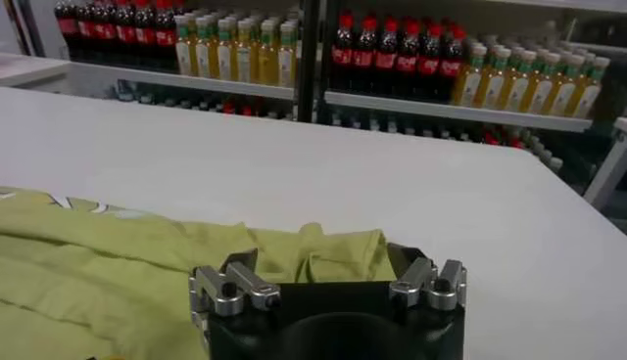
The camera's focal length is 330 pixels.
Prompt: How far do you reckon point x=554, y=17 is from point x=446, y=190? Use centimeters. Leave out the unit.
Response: 121.7

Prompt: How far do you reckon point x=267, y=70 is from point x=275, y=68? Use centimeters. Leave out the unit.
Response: 2.9

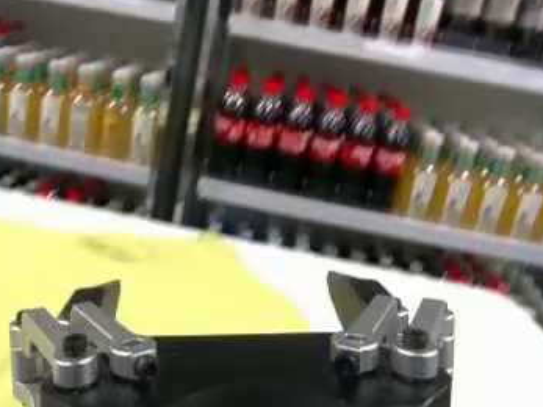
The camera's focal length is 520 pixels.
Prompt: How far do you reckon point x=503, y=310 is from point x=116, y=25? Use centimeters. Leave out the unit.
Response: 94.0

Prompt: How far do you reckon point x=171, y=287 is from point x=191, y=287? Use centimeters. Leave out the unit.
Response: 1.7

